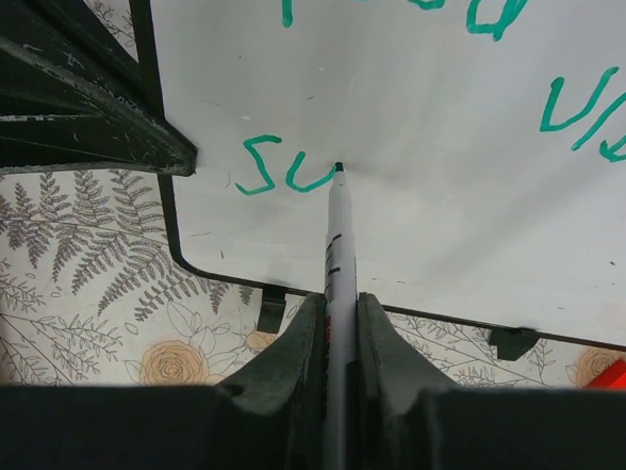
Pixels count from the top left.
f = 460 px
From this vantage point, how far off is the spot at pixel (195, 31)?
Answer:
139 millimetres.
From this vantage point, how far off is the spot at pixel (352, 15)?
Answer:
128 millimetres.
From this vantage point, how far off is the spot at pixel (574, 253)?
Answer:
203 millimetres.
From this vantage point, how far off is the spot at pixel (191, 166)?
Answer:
179 millimetres.
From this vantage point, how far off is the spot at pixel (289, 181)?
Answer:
189 millimetres.
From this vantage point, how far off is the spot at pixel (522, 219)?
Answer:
189 millimetres.
